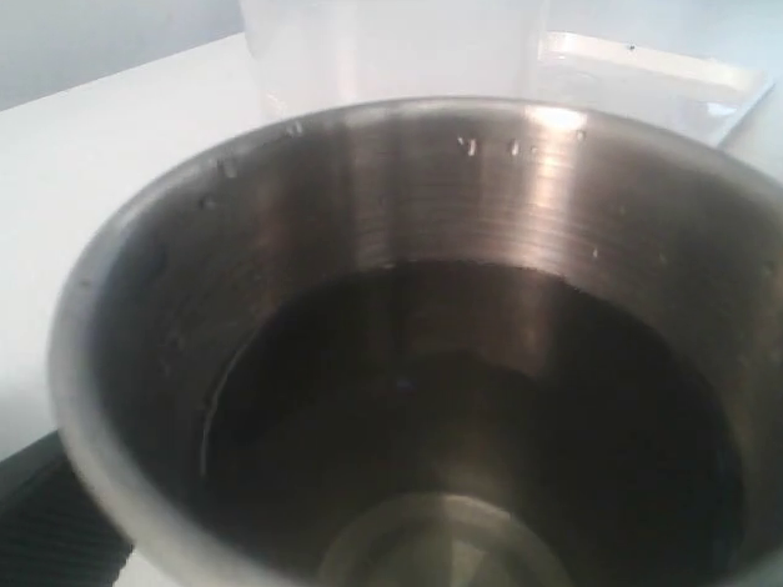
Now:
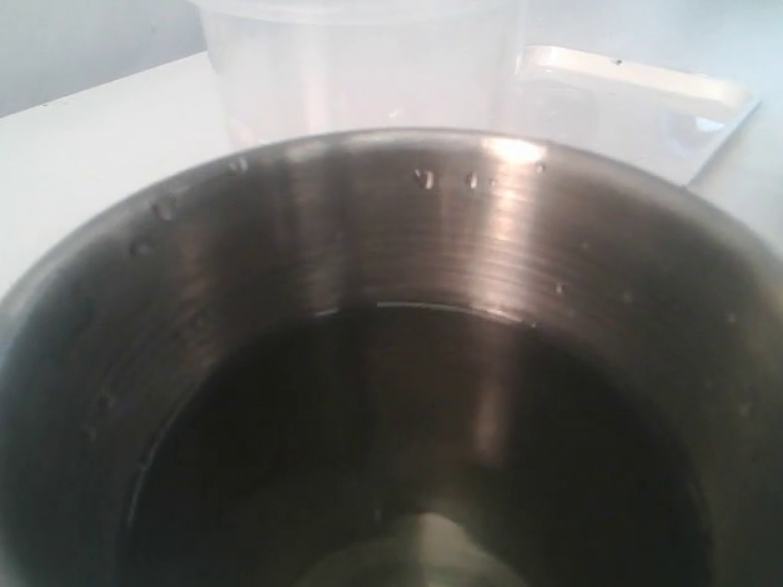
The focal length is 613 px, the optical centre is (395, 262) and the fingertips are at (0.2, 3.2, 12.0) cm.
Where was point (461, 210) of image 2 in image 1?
[501, 177]
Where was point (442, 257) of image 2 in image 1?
[482, 223]
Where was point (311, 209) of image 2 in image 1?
[364, 172]
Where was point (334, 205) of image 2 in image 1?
[385, 169]
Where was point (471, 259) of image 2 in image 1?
[509, 224]
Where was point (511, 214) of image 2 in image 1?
[551, 180]
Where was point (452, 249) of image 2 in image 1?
[491, 215]
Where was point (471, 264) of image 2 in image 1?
[509, 229]
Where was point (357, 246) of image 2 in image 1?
[404, 209]
